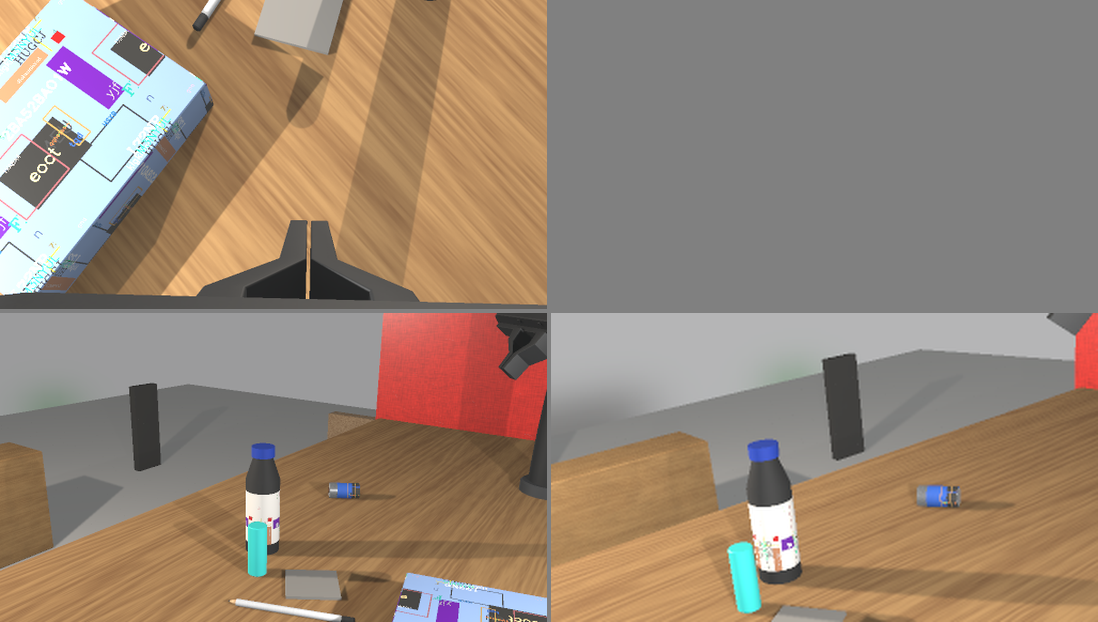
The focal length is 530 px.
**Question:** What depth would a depth sensor at the camera report for the tile at pixel (300, 12)? (Unit: centimeters) Answer in JSON.
**Answer:** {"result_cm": 44.0}

**Question:** Could you estimate how far the box at pixel (53, 148) is from the camera? (Unit: centimeters) Answer in JSON.
**Answer:** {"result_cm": 37.0}

**Question:** Estimate how far pixel (58, 100) lies from the box at pixel (53, 148) in the physical scene. (Unit: centimeters) Answer in JSON.
**Answer:** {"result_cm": 3.4}

**Question:** Is the camera more than 24 centimeters away from pixel (58, 100)? Answer in JSON.
**Answer:** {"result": true}

